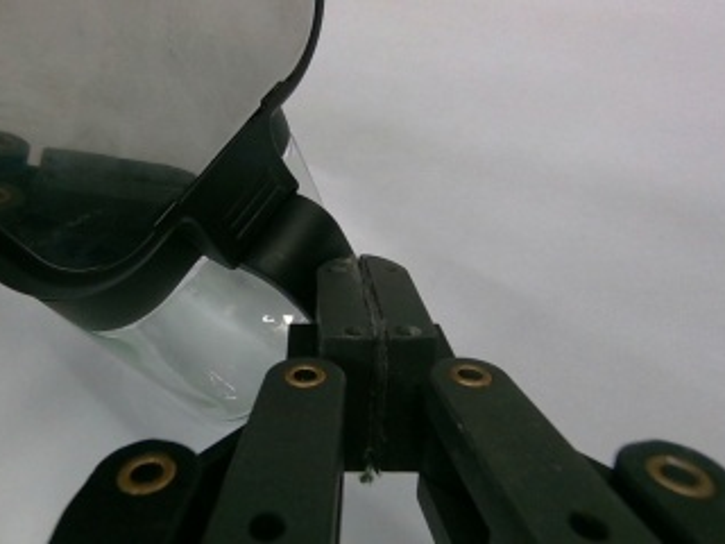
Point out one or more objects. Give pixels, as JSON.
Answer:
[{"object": "clear wall", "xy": [214, 329]}]

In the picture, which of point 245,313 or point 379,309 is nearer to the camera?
point 379,309

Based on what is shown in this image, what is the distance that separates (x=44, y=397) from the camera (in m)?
0.180

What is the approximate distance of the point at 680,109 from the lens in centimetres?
18.7

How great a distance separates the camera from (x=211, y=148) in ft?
0.268

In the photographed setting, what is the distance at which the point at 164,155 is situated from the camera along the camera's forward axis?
7.4cm

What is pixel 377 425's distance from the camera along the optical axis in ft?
0.247

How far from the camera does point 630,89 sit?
0.199 metres

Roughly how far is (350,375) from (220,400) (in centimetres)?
10.4

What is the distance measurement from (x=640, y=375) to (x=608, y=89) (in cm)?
12.0

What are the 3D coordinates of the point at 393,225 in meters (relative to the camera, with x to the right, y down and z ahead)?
(0.011, -0.018, 0.188)

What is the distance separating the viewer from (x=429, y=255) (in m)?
0.176

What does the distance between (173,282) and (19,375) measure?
141 mm

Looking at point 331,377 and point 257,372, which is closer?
point 331,377

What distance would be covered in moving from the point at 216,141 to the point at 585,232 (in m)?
0.130

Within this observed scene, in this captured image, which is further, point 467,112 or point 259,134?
point 467,112

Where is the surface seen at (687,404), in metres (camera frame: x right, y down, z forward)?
(0.082, 0.034, 0.132)

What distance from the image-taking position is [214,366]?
0.560ft
